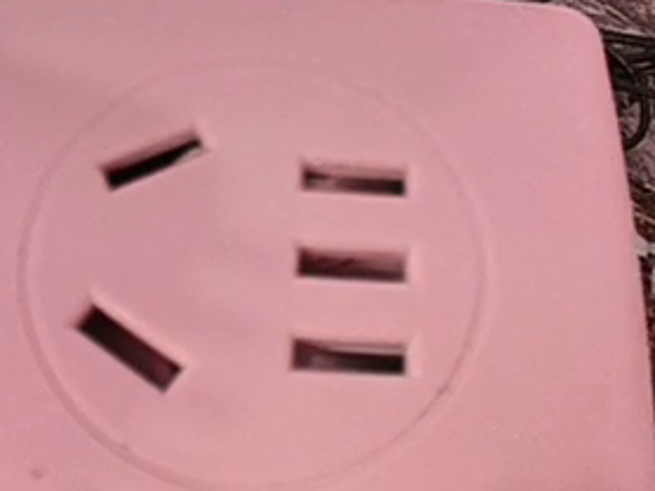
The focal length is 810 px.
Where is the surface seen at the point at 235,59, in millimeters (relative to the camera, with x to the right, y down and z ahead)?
(-7, -14, 58)

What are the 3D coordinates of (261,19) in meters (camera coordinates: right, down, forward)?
(-0.005, -0.017, 0.059)

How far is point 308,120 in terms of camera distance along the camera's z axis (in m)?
0.057

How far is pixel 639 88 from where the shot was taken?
0.310 metres

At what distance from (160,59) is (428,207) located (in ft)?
0.073

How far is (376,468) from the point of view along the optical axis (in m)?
0.048

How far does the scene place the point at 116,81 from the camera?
5.6 centimetres

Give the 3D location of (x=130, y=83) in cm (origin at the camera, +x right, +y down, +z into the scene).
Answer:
(-1.4, -1.2, 5.6)

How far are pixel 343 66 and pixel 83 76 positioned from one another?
0.064 ft

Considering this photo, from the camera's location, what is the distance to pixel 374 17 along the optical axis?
2.39 inches

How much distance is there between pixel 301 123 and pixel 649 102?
288 mm

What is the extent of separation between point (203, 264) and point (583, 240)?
0.027 metres

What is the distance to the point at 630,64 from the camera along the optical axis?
0.310m

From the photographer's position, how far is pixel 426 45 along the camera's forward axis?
0.198 feet

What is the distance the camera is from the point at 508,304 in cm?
5.3

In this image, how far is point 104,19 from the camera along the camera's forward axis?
0.058 m

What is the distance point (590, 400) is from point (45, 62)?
46 mm
